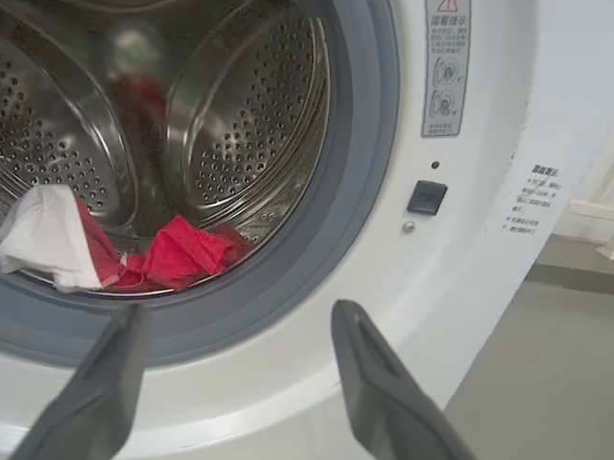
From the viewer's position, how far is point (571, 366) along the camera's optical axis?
115.9cm

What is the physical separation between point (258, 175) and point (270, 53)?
156mm

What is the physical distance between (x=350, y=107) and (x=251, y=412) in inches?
9.95

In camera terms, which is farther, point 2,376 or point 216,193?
point 216,193

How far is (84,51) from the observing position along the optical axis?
1.810ft

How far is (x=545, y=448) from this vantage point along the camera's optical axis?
0.865 metres

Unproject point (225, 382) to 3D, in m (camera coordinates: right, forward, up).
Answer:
(-0.065, 0.360, -0.125)

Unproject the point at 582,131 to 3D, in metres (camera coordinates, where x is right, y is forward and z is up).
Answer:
(0.172, 0.316, 0.061)

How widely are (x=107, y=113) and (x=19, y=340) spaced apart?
15.05 inches

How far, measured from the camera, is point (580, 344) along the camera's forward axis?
1276 mm

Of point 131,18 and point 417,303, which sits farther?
point 131,18

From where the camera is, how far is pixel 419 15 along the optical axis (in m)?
0.273

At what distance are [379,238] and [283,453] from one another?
0.213 meters

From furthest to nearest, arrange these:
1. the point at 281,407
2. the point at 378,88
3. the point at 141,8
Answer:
1. the point at 141,8
2. the point at 281,407
3. the point at 378,88

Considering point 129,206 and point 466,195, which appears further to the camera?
point 129,206

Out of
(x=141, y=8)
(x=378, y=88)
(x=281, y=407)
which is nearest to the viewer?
(x=378, y=88)

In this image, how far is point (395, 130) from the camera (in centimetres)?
30.1

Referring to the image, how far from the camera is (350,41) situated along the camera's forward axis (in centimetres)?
26.6

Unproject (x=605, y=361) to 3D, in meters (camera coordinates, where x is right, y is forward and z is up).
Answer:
(0.754, 1.227, -0.338)

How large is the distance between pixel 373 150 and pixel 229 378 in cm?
20.7

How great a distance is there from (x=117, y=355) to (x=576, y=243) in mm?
1808

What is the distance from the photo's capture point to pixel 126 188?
0.630 m

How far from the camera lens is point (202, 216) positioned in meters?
0.652
